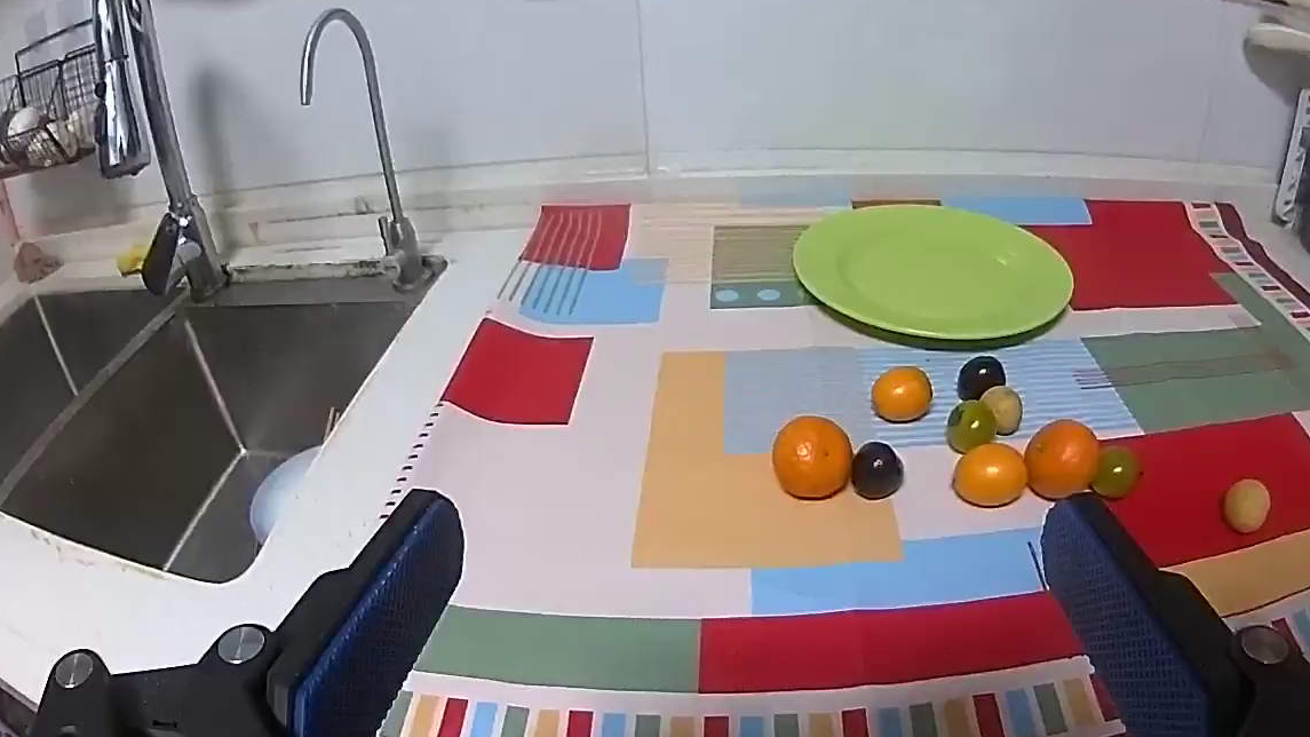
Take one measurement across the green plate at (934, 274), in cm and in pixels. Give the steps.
True span ≈ 21.9 cm
Opposite edges: (793, 249), (1072, 296)
Apparent span = sqrt((1072 - 793)^2 + (296 - 249)^2) = 283 px
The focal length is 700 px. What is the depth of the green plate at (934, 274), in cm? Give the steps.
Distance = focal length * true span / apparent span = 700 * 21.9 / 283 = 54.2 cm
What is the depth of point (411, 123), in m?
0.62
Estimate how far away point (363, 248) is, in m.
0.63
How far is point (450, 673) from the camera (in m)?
0.25
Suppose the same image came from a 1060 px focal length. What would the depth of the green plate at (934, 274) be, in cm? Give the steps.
Distance = focal length * true span / apparent span = 1060 * 21.9 / 283 = 82.0 cm
